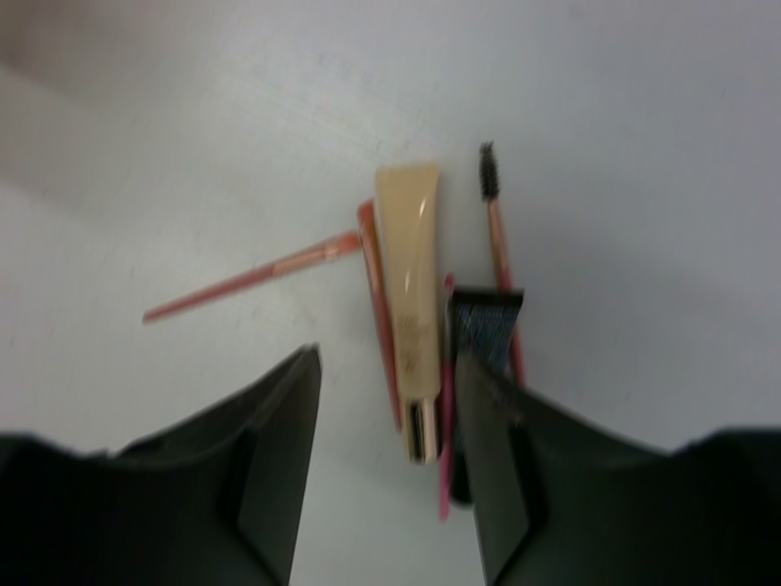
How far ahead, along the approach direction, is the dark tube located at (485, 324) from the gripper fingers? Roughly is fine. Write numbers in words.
thirty-seven millimetres

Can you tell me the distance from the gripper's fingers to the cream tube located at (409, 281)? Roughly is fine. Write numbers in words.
fifty-two millimetres

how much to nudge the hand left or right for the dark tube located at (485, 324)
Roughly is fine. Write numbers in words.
forty millimetres right

